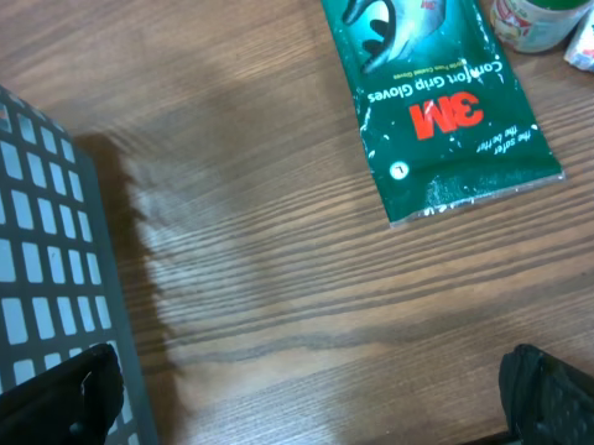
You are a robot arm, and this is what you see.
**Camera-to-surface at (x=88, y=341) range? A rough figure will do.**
0.30 meters

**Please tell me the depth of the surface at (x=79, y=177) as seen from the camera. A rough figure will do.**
0.37 meters

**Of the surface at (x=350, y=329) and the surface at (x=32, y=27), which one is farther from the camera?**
the surface at (x=32, y=27)

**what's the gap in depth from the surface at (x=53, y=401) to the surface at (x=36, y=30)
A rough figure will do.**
0.37 meters

